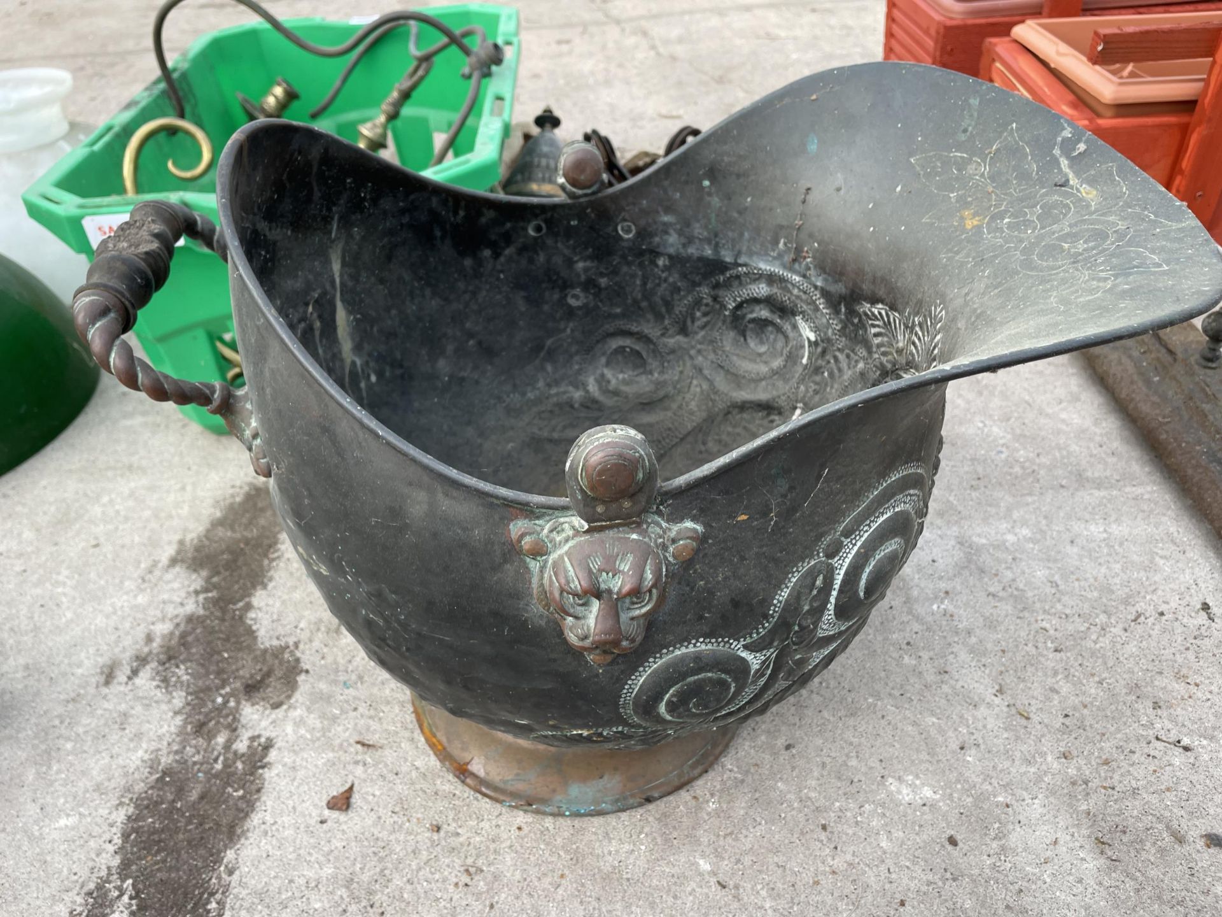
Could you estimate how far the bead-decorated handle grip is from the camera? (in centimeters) 55.3 cm
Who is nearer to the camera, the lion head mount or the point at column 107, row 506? the lion head mount
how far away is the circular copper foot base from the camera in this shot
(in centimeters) 71.1 cm
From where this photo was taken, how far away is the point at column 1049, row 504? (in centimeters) 91.5 cm
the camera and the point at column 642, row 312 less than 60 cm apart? no
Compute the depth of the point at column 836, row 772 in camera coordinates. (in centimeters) 73.8 cm
